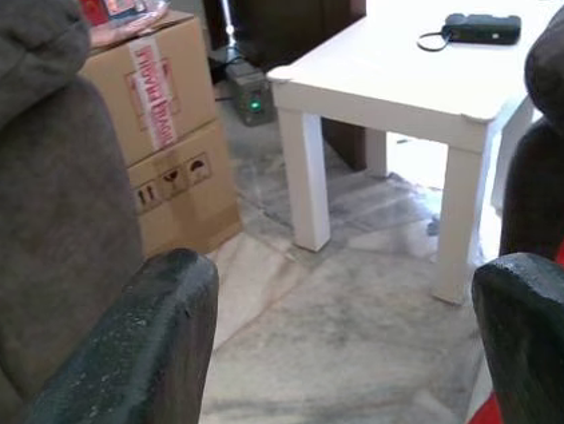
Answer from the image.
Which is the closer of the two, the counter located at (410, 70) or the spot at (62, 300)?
spot at (62, 300)
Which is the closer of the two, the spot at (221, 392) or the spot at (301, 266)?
spot at (221, 392)
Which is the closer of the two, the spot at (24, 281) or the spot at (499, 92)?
spot at (24, 281)
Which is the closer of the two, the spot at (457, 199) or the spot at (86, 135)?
spot at (86, 135)
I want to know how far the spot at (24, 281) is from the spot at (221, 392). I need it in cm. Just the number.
34.7
